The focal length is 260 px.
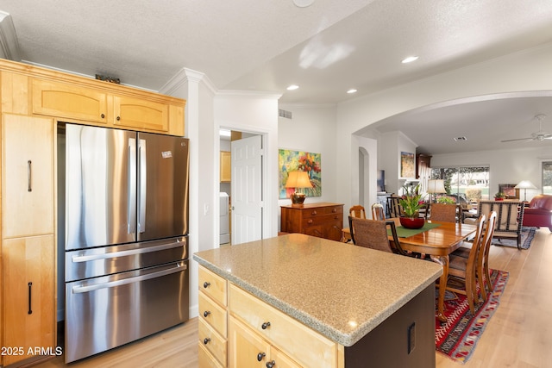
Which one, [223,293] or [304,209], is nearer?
[223,293]

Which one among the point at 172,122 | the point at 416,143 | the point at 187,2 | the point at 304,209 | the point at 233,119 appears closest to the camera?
the point at 187,2

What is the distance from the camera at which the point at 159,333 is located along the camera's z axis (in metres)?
2.35

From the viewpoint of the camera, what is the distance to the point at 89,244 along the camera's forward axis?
1.99 m

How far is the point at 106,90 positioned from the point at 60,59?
2.30 ft

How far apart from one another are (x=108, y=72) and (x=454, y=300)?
14.8 ft

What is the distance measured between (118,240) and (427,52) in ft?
12.3

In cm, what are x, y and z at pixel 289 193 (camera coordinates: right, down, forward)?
(24, 17, 471)

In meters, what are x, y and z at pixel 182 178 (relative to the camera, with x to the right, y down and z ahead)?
(-0.90, -0.05, 2.47)

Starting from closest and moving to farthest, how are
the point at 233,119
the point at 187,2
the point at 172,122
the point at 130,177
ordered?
1. the point at 187,2
2. the point at 130,177
3. the point at 172,122
4. the point at 233,119

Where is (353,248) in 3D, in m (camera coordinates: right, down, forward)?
(0.51, 0.43, 1.71)

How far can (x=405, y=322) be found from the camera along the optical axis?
1.08 meters

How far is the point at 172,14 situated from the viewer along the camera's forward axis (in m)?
1.79

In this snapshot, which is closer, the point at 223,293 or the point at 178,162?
the point at 223,293

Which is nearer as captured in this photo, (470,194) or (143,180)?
(143,180)

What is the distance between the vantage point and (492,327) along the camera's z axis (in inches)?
92.1

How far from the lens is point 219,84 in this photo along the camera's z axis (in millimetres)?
3064

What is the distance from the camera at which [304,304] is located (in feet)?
2.98

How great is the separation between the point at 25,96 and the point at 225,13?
1.57 meters

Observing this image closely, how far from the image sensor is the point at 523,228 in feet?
22.8

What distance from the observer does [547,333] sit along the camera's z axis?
221cm

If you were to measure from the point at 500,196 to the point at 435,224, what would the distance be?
5.37 meters

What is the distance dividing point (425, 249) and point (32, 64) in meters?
4.07
